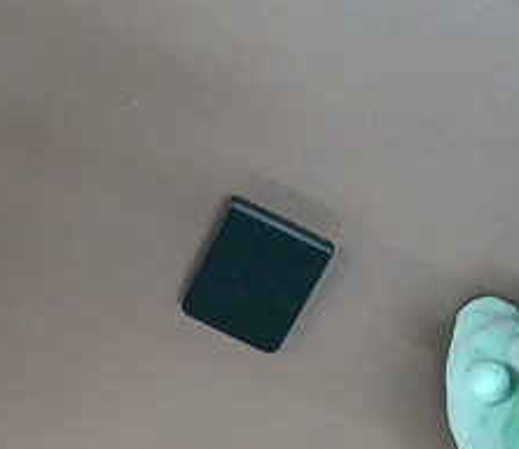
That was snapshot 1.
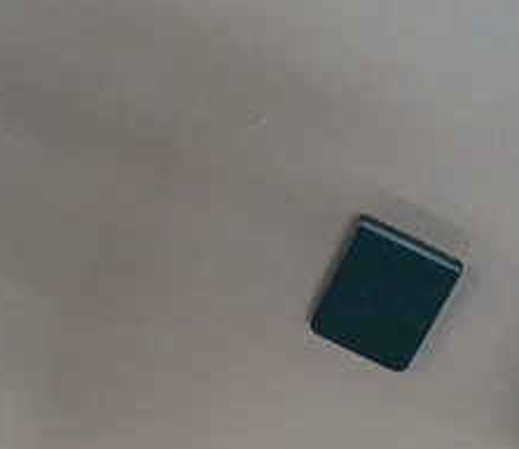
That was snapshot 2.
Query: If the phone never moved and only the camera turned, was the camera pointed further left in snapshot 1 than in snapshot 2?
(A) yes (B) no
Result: (B)
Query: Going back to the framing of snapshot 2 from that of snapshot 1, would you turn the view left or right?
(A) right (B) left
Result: (B)
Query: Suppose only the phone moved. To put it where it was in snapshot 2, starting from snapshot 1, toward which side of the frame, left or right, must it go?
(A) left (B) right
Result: (B)
